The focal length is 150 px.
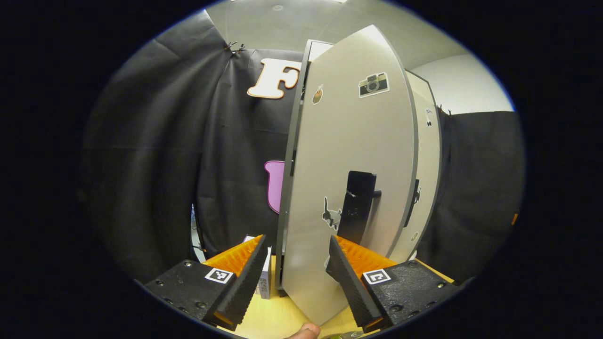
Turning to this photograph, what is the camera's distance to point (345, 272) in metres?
0.081

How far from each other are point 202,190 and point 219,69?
2.251ft

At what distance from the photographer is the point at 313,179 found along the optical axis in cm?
25.3

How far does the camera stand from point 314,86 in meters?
0.277

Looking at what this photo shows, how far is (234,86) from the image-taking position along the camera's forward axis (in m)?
0.583

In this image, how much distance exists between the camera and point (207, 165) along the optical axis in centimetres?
58.2

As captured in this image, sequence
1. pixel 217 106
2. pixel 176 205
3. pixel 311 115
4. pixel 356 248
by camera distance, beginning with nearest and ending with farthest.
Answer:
pixel 356 248
pixel 311 115
pixel 176 205
pixel 217 106

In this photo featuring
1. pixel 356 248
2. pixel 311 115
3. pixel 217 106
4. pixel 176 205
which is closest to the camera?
pixel 356 248

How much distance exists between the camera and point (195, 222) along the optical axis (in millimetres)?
584

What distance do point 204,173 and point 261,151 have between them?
0.289 metres

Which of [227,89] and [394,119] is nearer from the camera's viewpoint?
[394,119]

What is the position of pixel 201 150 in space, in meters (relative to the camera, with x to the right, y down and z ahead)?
(-0.436, -0.105, 0.555)

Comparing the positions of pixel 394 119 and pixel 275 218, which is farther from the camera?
pixel 275 218

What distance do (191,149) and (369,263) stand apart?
2.188 feet

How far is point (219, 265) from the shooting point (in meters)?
0.077

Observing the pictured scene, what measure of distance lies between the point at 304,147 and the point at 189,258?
77.1cm

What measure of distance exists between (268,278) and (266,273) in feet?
0.116

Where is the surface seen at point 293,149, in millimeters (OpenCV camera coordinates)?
(-15, -51, 313)

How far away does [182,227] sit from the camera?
44.5cm

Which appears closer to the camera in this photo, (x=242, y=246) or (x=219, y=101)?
(x=242, y=246)

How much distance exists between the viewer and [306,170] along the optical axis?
0.275 m

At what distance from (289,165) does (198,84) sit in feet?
1.875

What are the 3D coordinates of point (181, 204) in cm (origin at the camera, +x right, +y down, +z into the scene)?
(-48.0, 15.2, 45.5)
